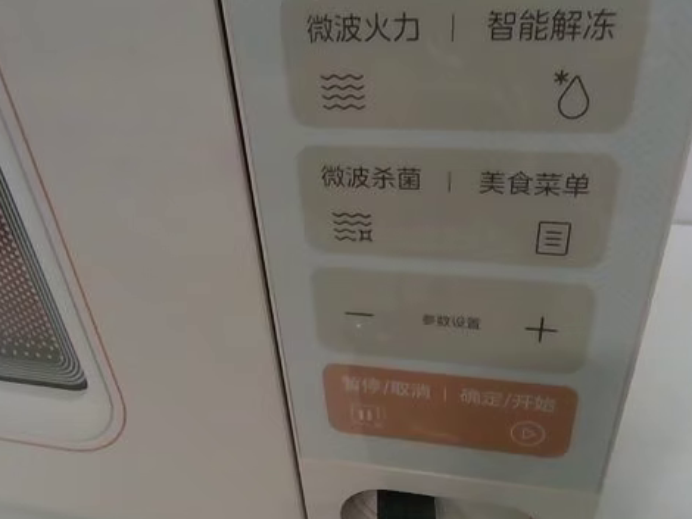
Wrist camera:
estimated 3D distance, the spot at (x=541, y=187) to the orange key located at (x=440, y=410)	6 centimetres
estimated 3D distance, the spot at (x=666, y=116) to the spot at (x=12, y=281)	16 centimetres
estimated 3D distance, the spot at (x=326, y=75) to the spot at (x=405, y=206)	3 centimetres
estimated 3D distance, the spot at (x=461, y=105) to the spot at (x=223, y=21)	4 centimetres
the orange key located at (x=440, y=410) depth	14 centimetres
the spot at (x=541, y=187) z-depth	10 centimetres
